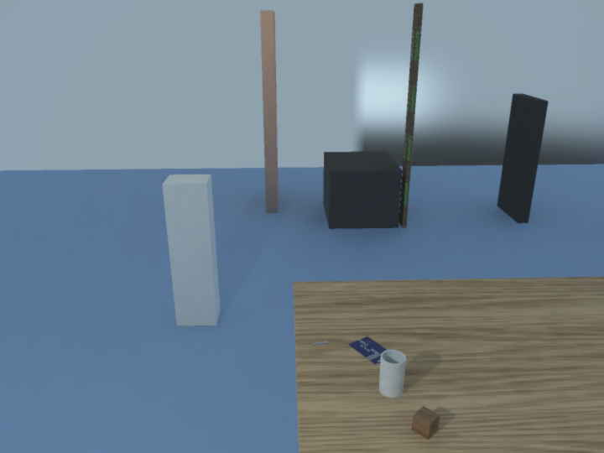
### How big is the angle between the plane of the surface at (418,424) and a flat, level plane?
about 90 degrees

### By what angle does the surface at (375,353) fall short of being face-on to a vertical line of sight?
about 0 degrees

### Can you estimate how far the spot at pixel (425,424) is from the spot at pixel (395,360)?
about 5.6 inches

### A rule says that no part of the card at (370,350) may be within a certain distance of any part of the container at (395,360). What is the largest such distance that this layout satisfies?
about 2.2 inches

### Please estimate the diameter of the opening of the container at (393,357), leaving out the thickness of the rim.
about 1.6 inches

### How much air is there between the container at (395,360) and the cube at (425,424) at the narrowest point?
about 2.6 inches

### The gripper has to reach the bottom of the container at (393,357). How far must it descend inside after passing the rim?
about 2.8 inches

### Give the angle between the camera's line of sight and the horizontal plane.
about 21 degrees

